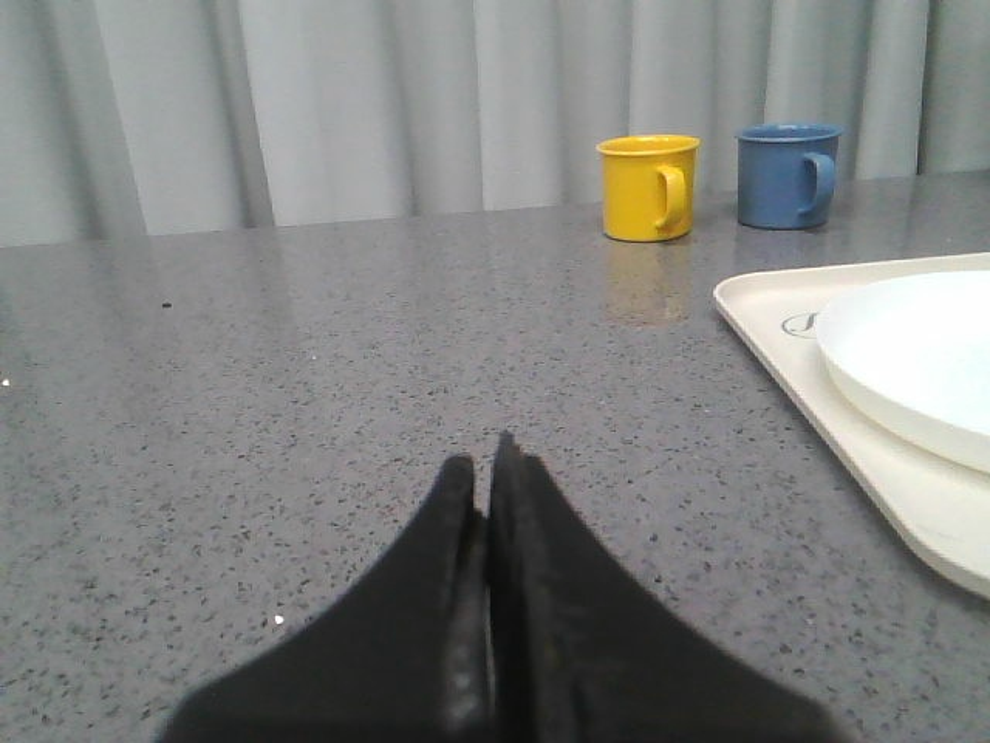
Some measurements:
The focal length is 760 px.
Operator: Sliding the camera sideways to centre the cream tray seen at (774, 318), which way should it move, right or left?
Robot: Right
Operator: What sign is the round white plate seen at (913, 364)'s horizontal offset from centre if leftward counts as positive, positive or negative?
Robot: Negative
